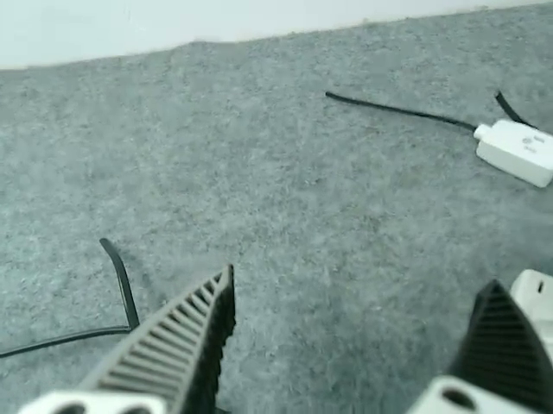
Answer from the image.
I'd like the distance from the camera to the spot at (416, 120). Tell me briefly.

The camera is 12.6 inches from the spot at (416, 120).

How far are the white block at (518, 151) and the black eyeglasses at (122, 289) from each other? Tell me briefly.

Close to 10.6 inches.

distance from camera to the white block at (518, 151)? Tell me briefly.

It's about 10.2 inches away.

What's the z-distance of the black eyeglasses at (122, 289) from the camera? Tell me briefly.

Looks like 9.1 inches.

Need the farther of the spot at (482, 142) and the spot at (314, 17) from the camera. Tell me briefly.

The spot at (314, 17) is the more distant one.

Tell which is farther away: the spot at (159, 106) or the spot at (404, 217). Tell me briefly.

Probably the spot at (159, 106).

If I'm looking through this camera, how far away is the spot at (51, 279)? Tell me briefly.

10.1 inches or so.

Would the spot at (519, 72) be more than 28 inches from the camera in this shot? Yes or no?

No

